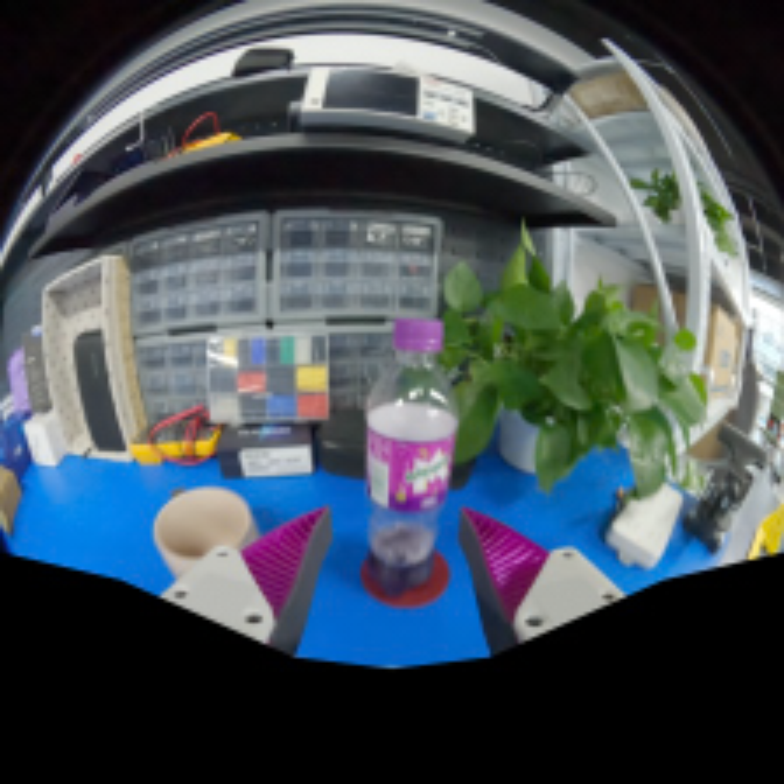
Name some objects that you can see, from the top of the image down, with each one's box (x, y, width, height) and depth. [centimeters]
green potted plant: [441, 224, 266, 273], 22.3 cm
plastic bottle: [368, 318, 90, 277], 16.6 cm
colorful component box: [206, 332, 123, 92], 42.2 cm
cardboard box: [217, 424, 98, 56], 38.7 cm
beige cup: [154, 486, 105, 92], 22.5 cm
red round coaster: [360, 553, 88, 56], 23.8 cm

